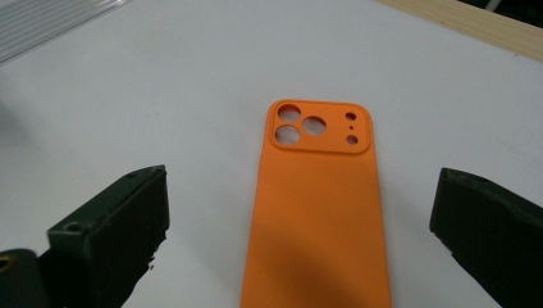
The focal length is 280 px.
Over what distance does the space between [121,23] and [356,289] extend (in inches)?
12.71

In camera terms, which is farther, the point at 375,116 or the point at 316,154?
the point at 375,116

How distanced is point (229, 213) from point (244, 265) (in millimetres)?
32

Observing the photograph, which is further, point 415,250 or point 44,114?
point 44,114

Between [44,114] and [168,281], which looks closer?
[168,281]

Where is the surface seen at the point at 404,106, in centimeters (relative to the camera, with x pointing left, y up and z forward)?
(-10.2, 3.7, 21.4)

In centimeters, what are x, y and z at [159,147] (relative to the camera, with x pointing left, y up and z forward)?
(8.2, 0.5, 20.4)

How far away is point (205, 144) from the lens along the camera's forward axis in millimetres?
203

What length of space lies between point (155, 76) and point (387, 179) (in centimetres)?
20.7

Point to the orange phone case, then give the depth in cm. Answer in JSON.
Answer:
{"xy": [317, 212], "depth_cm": 16.2}

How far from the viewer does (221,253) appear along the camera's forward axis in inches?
6.36

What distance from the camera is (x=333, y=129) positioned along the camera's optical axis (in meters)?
0.190

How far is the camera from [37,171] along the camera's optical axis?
19.7 cm

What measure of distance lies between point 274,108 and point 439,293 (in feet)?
0.483

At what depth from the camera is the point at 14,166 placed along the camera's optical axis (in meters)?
0.201

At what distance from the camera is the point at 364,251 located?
0.491 ft

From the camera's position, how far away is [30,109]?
0.754 feet

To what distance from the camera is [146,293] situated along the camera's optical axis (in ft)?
0.499
